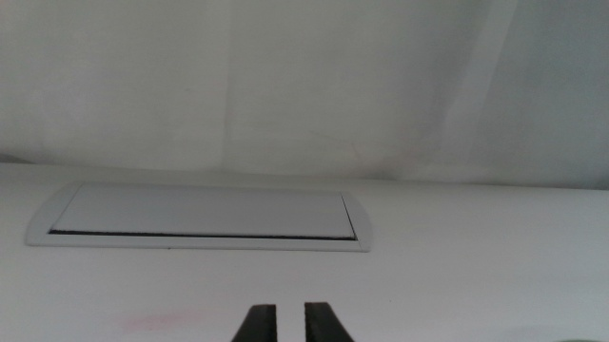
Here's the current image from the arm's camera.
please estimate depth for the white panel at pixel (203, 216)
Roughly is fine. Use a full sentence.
The white panel at pixel (203, 216) appears at a camera distance of 18 inches.
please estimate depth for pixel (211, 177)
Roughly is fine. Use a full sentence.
Pixel (211, 177) appears at a camera distance of 21 inches.
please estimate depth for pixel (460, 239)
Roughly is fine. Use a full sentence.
Pixel (460, 239) appears at a camera distance of 18 inches.
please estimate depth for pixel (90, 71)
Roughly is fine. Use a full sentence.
Pixel (90, 71) appears at a camera distance of 19 inches.
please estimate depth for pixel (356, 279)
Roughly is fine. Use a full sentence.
Pixel (356, 279) appears at a camera distance of 15 inches.
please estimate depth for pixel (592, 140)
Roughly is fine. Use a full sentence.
Pixel (592, 140) appears at a camera distance of 24 inches.
